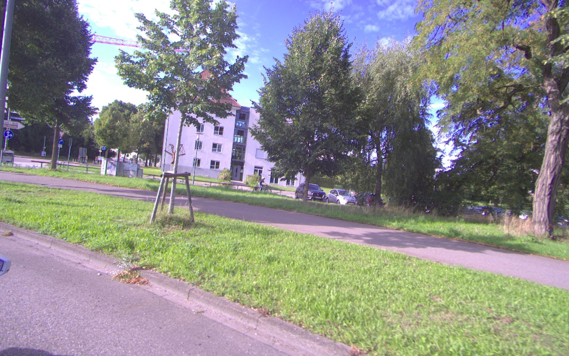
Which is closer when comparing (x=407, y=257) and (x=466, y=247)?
(x=407, y=257)

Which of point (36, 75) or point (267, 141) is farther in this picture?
point (267, 141)

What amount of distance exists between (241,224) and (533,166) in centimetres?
1654

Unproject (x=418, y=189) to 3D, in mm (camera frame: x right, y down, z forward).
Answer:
(9259, 241, 20403)

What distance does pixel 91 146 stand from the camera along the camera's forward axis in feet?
240

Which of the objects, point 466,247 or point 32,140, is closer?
point 466,247

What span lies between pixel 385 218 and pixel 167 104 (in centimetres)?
923

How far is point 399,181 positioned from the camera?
18.2m

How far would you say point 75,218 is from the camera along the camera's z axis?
6.30 metres

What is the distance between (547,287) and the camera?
533 centimetres

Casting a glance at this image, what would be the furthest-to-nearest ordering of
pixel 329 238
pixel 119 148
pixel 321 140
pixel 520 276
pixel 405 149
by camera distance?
pixel 119 148 > pixel 405 149 > pixel 321 140 > pixel 329 238 > pixel 520 276

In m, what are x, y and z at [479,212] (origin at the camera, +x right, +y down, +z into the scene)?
(11.14, 1.45, 16.80)

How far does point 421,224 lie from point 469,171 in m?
10.4

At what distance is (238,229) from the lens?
24.4 ft

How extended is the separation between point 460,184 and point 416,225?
411 inches

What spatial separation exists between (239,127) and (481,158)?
122ft

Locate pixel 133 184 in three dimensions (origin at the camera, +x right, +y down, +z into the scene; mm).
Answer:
(-8307, -69, 15949)

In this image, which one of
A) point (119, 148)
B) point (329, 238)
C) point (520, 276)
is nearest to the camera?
point (520, 276)

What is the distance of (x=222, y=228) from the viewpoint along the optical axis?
24.3 ft

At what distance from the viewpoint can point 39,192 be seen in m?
10.0

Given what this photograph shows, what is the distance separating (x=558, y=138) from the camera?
10886mm

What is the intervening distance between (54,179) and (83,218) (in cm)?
1256

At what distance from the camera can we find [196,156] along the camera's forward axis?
154 feet
